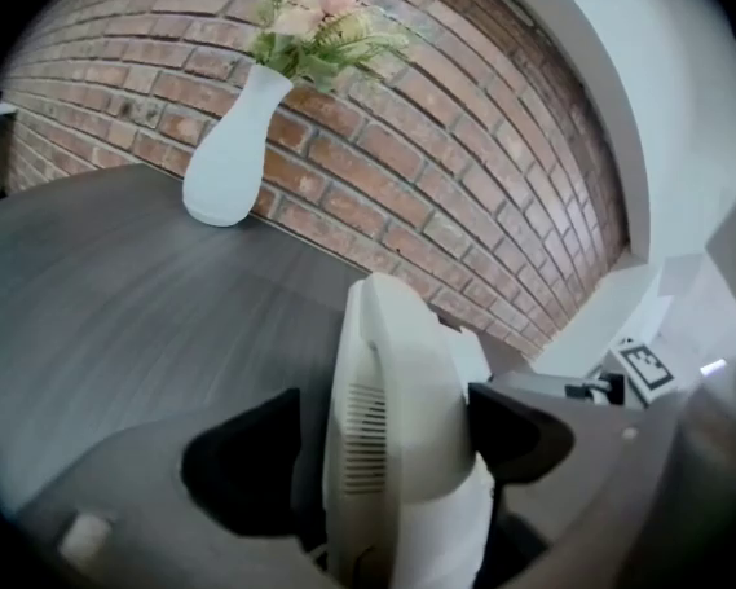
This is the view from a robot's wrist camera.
Pixel (x=260, y=244) has a depth from the camera of 252 millimeters.
The estimated depth of pixel (x=463, y=311) from the camera is 483 millimeters.
The camera is separated from pixel (x=326, y=118) by 243 millimeters.
The actual distance between pixel (x=309, y=396) and pixel (x=355, y=175) is close to 321 millimeters.
